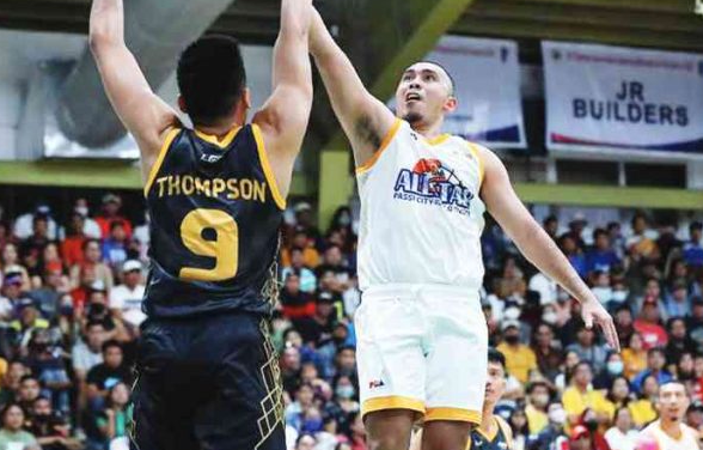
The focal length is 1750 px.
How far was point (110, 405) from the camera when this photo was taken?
1759 centimetres

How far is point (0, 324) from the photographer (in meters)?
18.7

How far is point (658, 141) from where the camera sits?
25.1 meters

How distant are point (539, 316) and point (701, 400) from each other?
8.35ft

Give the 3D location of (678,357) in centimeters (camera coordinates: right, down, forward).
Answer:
(416, 168, 2217)

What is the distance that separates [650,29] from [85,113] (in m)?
8.62

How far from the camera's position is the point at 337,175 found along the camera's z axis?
2376 cm

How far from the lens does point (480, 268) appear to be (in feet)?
25.5

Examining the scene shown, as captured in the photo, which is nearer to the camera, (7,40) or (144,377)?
(144,377)

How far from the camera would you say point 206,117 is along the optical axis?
20.4ft

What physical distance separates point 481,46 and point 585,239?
125 inches

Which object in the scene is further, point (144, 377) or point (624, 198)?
point (624, 198)

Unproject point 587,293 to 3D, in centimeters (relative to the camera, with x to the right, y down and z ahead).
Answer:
(105, 30, 774)

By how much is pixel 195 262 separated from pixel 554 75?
18960 millimetres

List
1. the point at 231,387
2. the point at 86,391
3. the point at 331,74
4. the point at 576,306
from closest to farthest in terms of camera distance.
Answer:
the point at 231,387
the point at 331,74
the point at 86,391
the point at 576,306

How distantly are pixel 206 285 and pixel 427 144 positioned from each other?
2044 mm

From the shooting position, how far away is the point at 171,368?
598 centimetres

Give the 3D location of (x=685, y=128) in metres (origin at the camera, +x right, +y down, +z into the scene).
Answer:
(4.86, -1.40, 25.32)

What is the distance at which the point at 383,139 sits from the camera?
7.69 m

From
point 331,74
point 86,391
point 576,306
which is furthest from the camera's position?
point 576,306

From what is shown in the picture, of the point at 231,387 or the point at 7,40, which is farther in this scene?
the point at 7,40

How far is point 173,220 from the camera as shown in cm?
608

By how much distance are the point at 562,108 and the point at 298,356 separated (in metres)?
7.21
